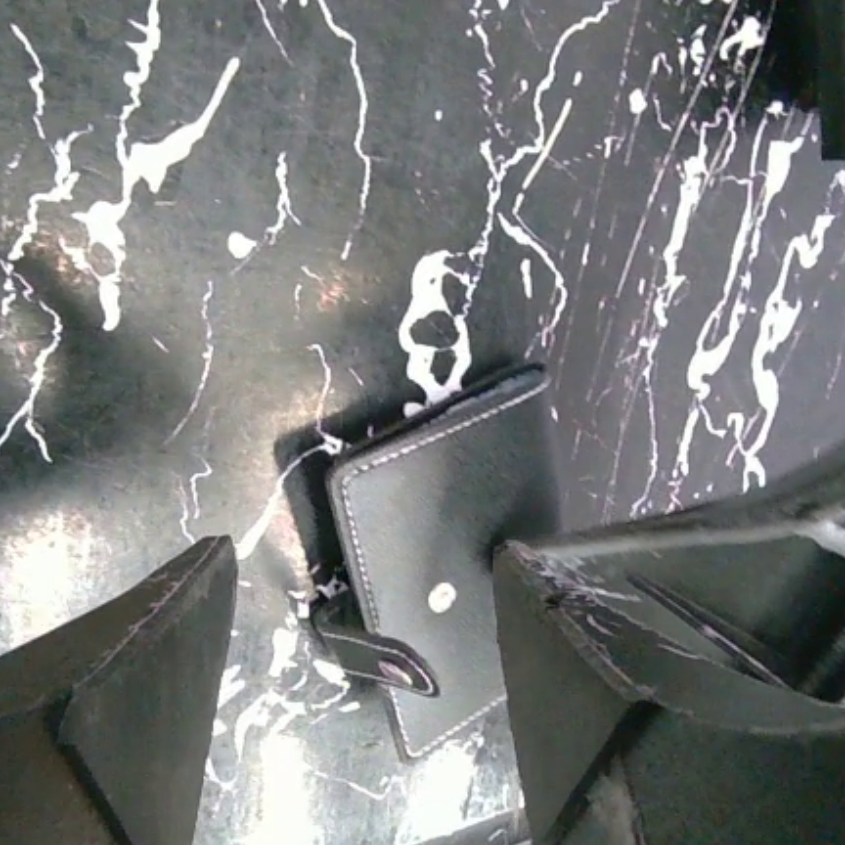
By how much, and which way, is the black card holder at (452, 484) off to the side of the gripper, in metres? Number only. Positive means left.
-0.024
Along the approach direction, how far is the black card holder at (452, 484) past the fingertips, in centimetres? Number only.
5.1
